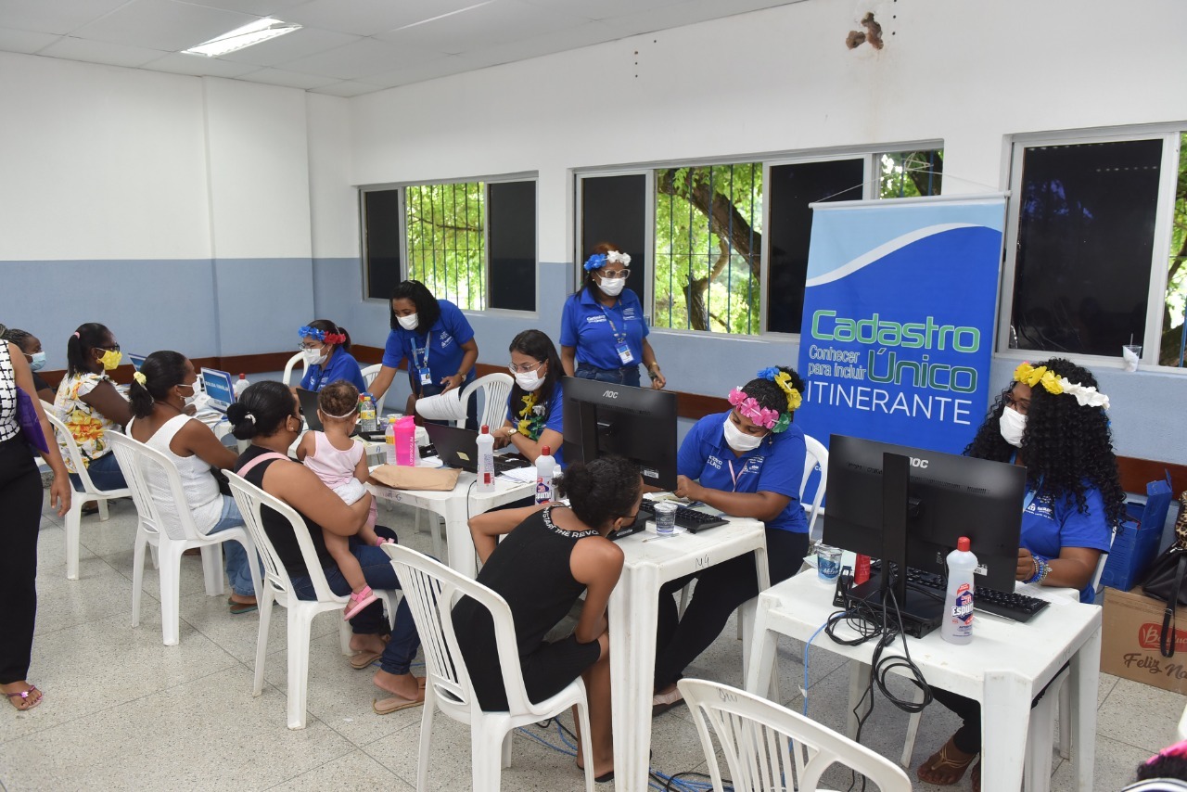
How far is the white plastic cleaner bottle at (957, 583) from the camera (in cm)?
202.9
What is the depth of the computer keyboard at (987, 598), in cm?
221.5
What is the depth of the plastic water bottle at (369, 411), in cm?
423.4
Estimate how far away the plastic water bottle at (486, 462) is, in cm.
329.5
